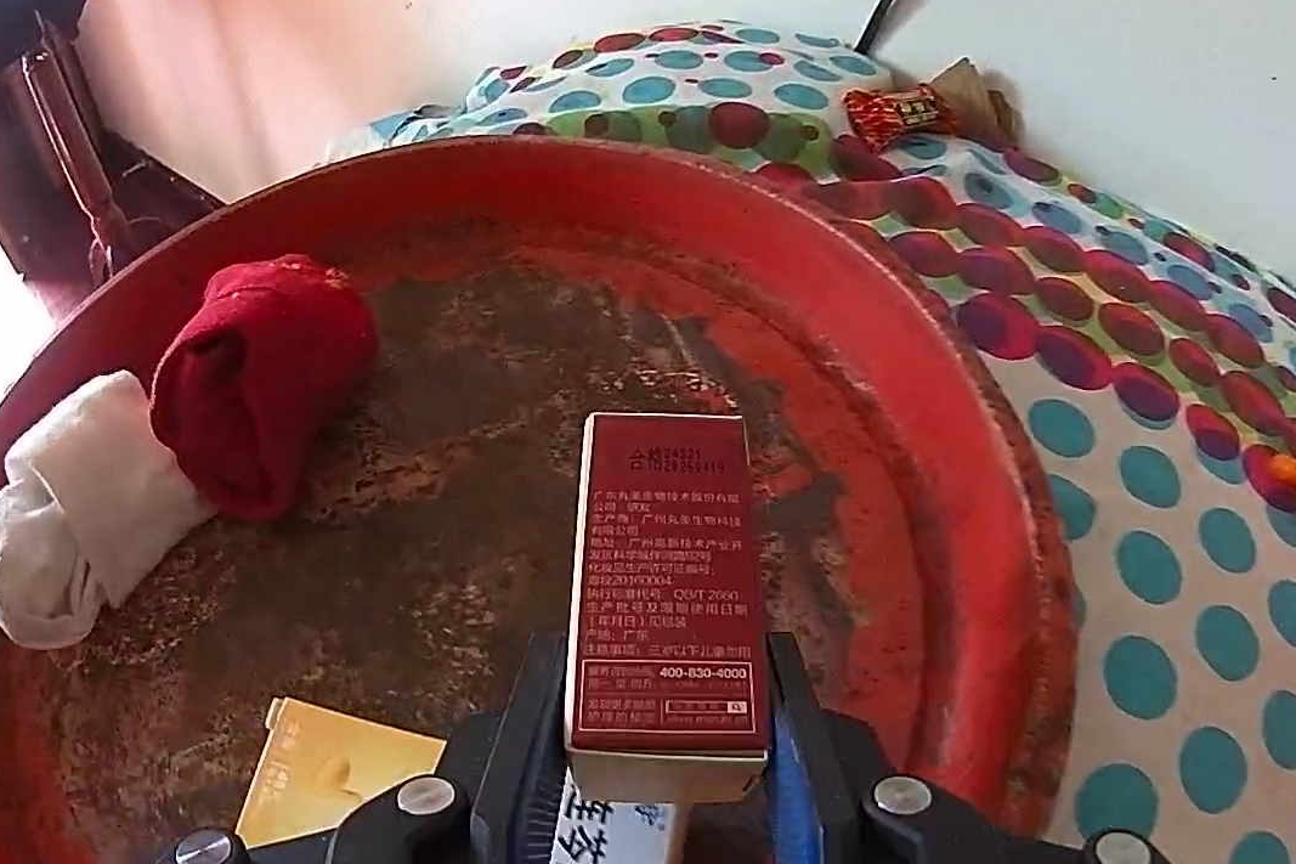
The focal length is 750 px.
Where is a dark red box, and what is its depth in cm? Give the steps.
Location: (666, 588)
Edge pixels: (571, 607), (764, 611)
Span in the image = √((764 - 571)² + (611 - 607)²) = 193 px
Physical span ≈ 2.7 cm
Distance from the camera = focal length × physical span / span in the image = 750 × 2.7 / 193 = 10.5 cm
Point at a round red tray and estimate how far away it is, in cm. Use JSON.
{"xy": [982, 418], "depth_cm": 16.8}
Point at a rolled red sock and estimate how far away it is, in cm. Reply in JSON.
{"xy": [259, 382], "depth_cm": 16.6}
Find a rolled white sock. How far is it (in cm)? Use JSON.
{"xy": [77, 515], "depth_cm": 15.7}
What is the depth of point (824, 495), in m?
0.198
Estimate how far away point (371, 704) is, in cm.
16.3
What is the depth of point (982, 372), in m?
0.177
